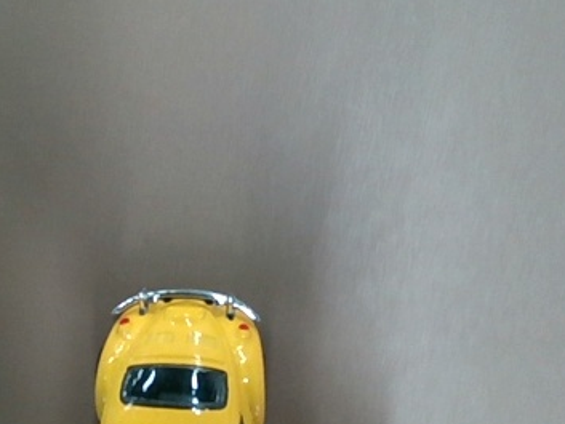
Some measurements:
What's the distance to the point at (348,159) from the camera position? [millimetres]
175 mm.
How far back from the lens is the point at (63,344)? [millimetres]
170 mm.
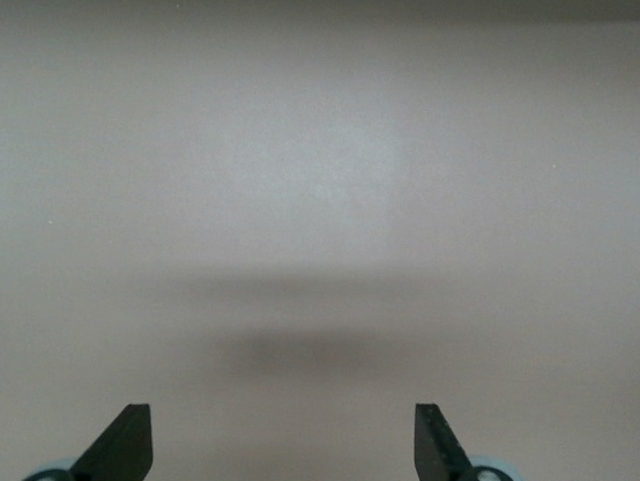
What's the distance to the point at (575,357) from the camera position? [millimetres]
511 mm.
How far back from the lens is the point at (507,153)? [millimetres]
494 mm.
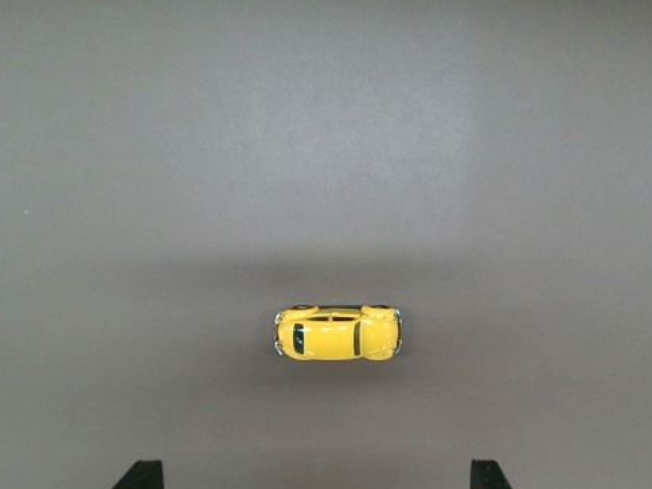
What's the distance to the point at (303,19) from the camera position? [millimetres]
439 mm.
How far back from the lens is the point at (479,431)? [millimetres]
475 mm.
